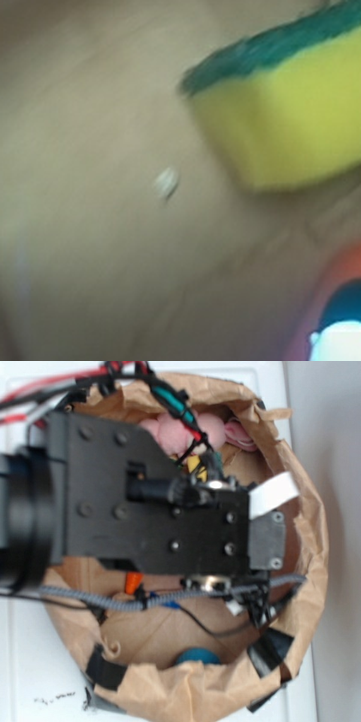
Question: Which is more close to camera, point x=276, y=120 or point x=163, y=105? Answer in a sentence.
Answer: For point x=276, y=120 versus point x=163, y=105, closer to the camera is point x=276, y=120.

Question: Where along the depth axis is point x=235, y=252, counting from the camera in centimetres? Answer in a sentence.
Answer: Relative to the camera, point x=235, y=252 sits at a depth of 14.4 centimetres.

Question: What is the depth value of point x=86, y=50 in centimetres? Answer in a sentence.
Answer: The estimated depth of point x=86, y=50 from the camera is 13.9 centimetres.

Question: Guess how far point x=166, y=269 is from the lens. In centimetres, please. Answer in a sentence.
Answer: The photo places point x=166, y=269 at a depth of 14.1 centimetres.

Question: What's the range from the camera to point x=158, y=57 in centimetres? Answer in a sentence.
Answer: Measured from the camera, point x=158, y=57 is 14.3 centimetres away.

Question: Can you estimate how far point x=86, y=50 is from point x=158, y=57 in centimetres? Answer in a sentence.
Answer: The distance of point x=158, y=57 from point x=86, y=50 is about 1.8 centimetres.

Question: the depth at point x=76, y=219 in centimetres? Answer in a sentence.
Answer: Point x=76, y=219 appears at a camera distance of 13.8 centimetres.

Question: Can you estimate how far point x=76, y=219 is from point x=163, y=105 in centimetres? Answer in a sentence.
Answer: Point x=163, y=105 and point x=76, y=219 are 3.6 centimetres apart.

